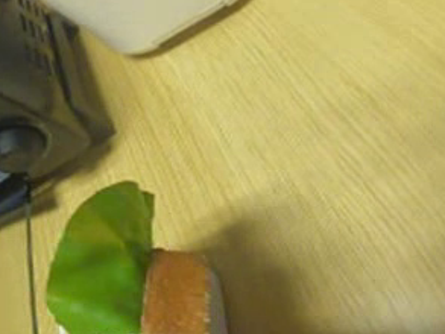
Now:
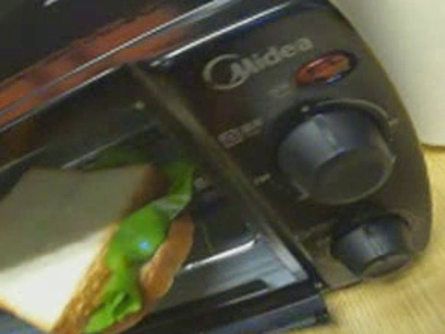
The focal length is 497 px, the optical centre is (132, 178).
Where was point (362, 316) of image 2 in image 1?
[60, 204]
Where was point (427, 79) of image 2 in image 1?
[81, 9]
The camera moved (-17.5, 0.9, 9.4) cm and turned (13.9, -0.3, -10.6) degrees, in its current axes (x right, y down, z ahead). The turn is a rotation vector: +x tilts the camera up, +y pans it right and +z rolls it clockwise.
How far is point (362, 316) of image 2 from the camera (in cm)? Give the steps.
Same point in image 1: (60, 204)
Lens distortion: too large to triangulate
Depth by eye ~ 22.6 cm
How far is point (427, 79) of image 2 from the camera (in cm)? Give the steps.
Same point in image 1: (81, 9)
Lens distortion: too large to triangulate
Depth by eye ~ 23.1 cm
